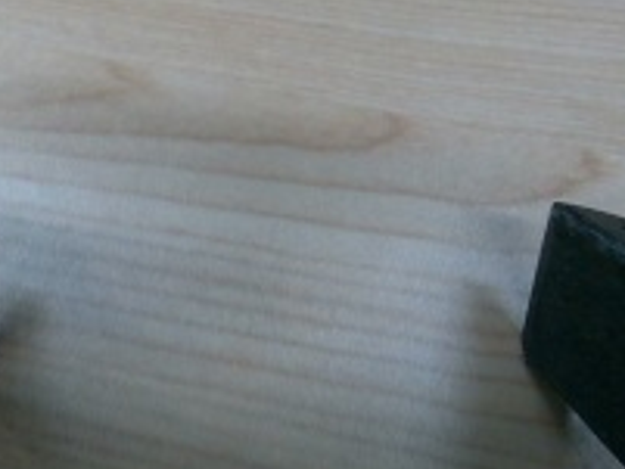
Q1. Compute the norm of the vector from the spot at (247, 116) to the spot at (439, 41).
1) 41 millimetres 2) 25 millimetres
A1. 1)

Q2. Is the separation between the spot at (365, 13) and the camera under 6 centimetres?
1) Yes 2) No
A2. 2)

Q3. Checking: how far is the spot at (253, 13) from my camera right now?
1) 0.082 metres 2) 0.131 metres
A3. 2)

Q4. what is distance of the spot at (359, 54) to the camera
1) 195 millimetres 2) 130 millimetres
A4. 2)

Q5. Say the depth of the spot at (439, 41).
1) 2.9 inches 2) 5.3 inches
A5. 2)

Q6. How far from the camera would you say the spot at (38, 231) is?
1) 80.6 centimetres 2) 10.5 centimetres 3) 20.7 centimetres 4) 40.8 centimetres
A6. 2)

